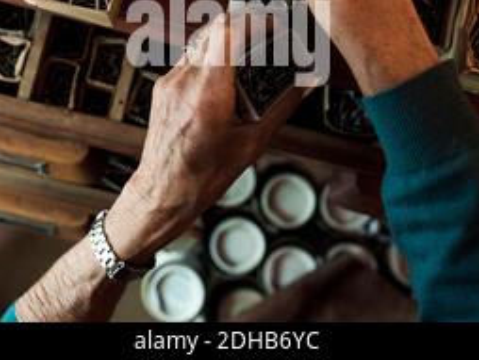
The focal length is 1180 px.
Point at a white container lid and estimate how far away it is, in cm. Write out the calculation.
Position in the image: (174, 293)
Edge pixels: (140, 289), (204, 296)
Apparent size = sqrt((204 - 140)^2 + (296 - 289)^2) = 64 px
Physical size: about 7.4 cm
Depth = focal length * physical size / apparent size = 1180 * 7.4 / 64 = 136.4 cm
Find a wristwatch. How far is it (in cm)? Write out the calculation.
Position in the image: (112, 257)
Edge pixels: (91, 227), (132, 279)
Apparent size = sqrt((132 - 91)^2 + (279 - 227)^2) = 66 px
Physical size: about 4.8 cm
Depth = focal length * physical size / apparent size = 1180 * 4.8 / 66 = 85.8 cm
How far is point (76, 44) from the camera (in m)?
0.971
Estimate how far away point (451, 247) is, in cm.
72.9
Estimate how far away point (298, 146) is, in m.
0.929
